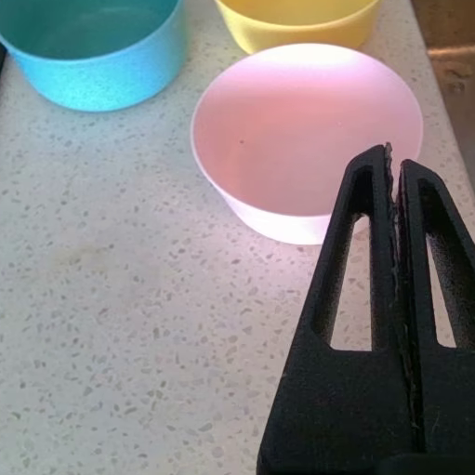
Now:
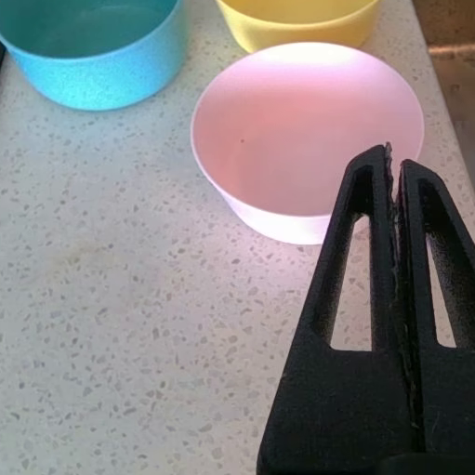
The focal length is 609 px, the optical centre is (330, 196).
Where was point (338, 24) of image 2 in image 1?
[337, 26]
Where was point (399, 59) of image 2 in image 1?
[398, 61]
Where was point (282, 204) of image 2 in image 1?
[281, 204]
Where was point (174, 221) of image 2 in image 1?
[174, 222]
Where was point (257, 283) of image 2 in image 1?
[257, 284]
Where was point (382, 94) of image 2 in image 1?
[381, 95]
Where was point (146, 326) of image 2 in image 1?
[146, 326]
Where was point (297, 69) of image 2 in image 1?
[297, 70]
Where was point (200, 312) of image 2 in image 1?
[200, 312]
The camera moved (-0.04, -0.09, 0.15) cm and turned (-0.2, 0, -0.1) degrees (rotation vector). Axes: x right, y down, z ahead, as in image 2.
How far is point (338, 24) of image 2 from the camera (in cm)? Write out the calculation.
Match in image 1: (337, 26)
Lens distortion: small
With the camera's turn undone = (337, 26) rotated by (0.2, 0, 0.1) degrees = (337, 24)
Shift in x = 337 - 338 = -1 px, too small to triangulate
Estimated depth ≈ 37.6 cm
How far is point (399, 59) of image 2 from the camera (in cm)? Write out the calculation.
Match in image 1: (398, 61)
Lens distortion: small
With the camera's turn undone = (398, 61) rotated by (0.2, 0, 0.1) degrees = (398, 59)
Shift in x = 398 - 399 = -1 px, too small to triangulate
Estimated depth ≈ 42.0 cm
